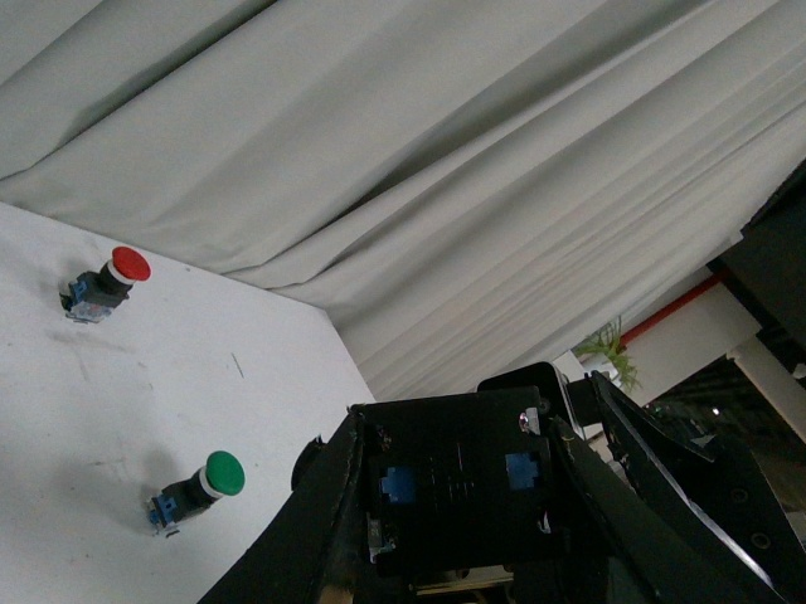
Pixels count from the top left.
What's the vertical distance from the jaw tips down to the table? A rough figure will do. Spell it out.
thirty-one centimetres
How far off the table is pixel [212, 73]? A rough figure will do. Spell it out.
twenty-four centimetres
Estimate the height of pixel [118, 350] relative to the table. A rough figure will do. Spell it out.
zero centimetres
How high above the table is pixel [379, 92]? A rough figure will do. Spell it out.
thirty-four centimetres
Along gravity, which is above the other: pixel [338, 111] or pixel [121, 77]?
pixel [338, 111]
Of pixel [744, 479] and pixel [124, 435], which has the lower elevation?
pixel [124, 435]
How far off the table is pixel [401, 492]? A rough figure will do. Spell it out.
thirty centimetres
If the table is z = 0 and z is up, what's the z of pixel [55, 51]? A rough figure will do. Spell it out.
seventeen centimetres
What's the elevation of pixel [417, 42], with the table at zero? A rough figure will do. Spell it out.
forty centimetres
